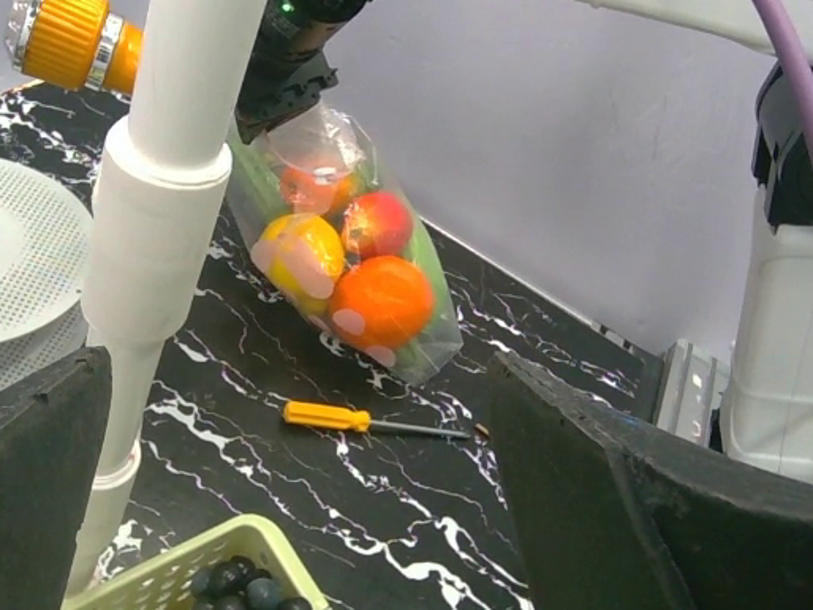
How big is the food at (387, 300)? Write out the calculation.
Physical span ≈ 7.7 cm
Opposite edges: (342, 331), (424, 275)
Apparent span = √((424 − 342)² + (331 − 275)²) = 99 px
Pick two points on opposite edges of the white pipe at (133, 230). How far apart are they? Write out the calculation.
Physical span ≈ 3.1 cm
Opposite edges: (92, 220), (206, 248)
Apparent span = √((206 − 92)² + (248 − 220)²) = 117 px
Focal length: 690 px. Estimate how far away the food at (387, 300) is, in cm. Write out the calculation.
Distance = focal length × physical span / apparent span = 690 × 7.7 / 99 = 53.7 cm
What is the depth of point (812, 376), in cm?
39.2
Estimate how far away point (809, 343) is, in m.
0.381
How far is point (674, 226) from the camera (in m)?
0.697
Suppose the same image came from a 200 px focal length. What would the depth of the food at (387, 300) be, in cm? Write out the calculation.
Distance = focal length × physical span / apparent span = 200 × 7.7 / 99 = 15.6 cm
